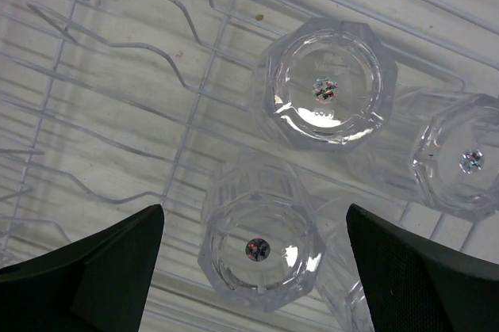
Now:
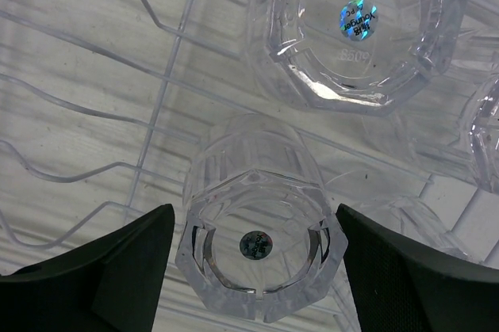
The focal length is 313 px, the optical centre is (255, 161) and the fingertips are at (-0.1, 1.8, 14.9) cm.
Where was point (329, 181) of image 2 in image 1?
[319, 208]
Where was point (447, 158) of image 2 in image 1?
[405, 186]
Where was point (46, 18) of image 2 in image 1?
[97, 80]
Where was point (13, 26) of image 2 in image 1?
[71, 87]
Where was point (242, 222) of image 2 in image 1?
[247, 232]
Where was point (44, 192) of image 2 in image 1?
[83, 219]
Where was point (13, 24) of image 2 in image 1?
[72, 85]
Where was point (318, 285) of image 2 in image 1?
[305, 282]
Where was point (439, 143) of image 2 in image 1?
[398, 174]
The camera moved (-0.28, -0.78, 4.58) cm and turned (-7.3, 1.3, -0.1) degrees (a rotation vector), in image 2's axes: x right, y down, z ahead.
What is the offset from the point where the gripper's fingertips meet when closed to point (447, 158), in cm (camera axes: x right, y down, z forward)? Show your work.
Same point in image 1: (405, 186)
Lens distortion: small
Corrected for the turn = (405, 186) rotated by (7.3, -1.3, 0.1) degrees = (396, 146)
Disparity in x = 396 - 447 = -51 px
Pixels from centre = 396 - 255 = 141 px
Depth = (focal length × move right - pixels from centre × move ahead) / disparity = (313 × (-0.28) - 141 × 4.58) / (-51) = (-87.64 - 645.78) / (-51) = -733.42 / (-51) = 14.4 cm
Right of the camera ≈ 9.0 cm
Down from the camera ≈ -0.1 cm
Offset = (right, down, depth) - fingertips = (9.0, -0.1, 14.4) - (-0.1, 1.8, 14.9) = (9.1, -1.9, -0.5) cm
Is that point where the fingertips would close? no
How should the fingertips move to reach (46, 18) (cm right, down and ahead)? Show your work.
Same point in image 1: (97, 80)
Lens distortion: small
Corrected for the turn = (97, 80) rotated by (7.3, -1.3, 0.1) degrees = (81, 34)
Disparity in x = 81 - 46 = 35 px
Pixels from centre = 81 - 255 = -174 px
Depth = (focal length × move right - pixels from centre × move ahead) / disparity = (313 × (-0.28) - (-174) × 4.58) / 35 = (-87.64 - (-796.92)) / 35 = 709.28 / 35 = 20.3 cm
Right of the camera ≈ -13.8 cm
Down from the camera ≈ -9.5 cm
Offset = (right, down, depth) - fingertips = (-13.8, -9.5, 20.3) - (-0.1, 1.8, 14.9) = (-13.7, -11.3, 5.4) cm
Is that point where the fingertips would close? no
